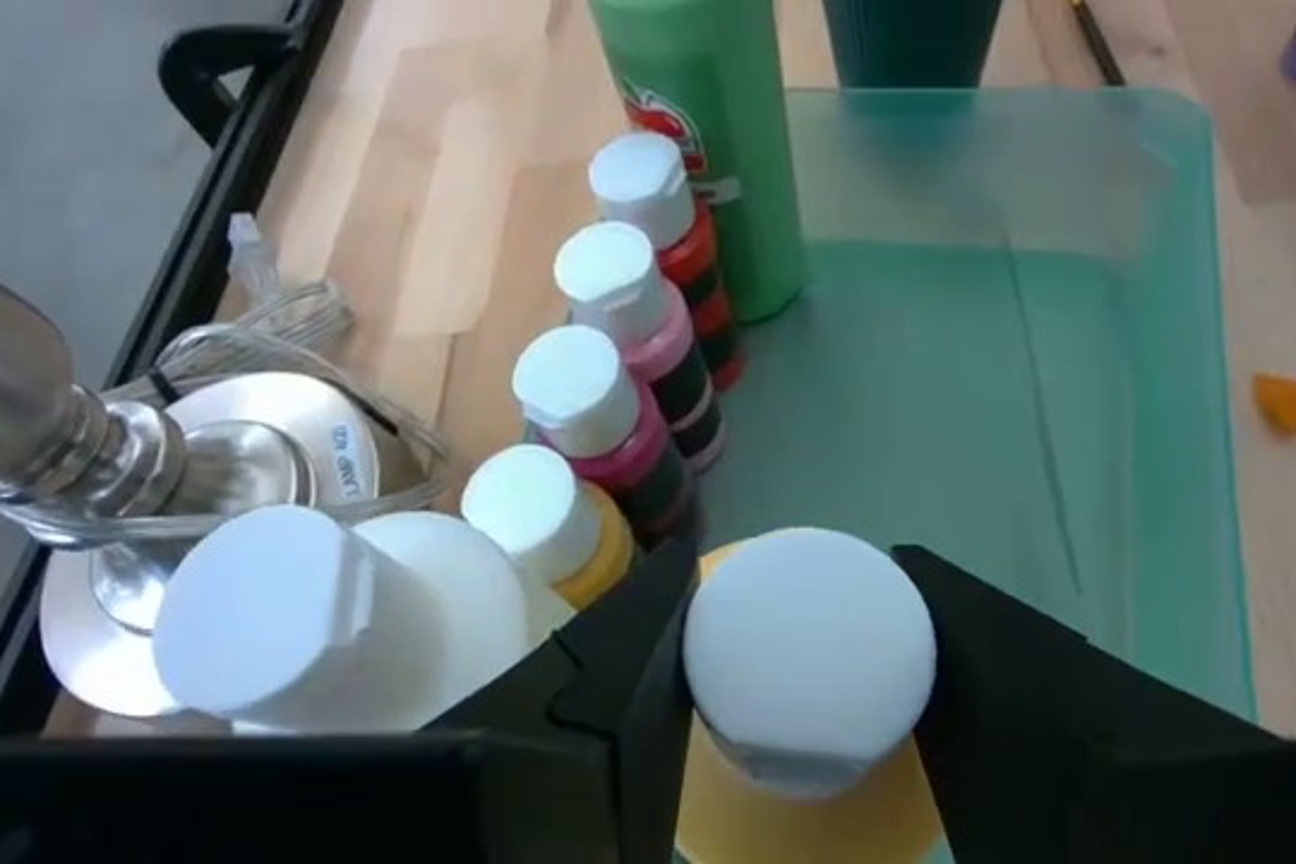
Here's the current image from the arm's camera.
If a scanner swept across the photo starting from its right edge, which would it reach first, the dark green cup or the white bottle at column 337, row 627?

the dark green cup

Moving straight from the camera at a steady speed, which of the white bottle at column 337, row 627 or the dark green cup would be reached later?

the dark green cup

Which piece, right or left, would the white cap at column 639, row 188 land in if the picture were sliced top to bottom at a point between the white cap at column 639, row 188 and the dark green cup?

left

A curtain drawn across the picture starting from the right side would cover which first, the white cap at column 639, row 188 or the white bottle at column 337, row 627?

the white cap

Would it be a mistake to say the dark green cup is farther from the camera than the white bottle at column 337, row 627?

no

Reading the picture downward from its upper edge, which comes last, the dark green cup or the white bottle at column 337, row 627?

the white bottle

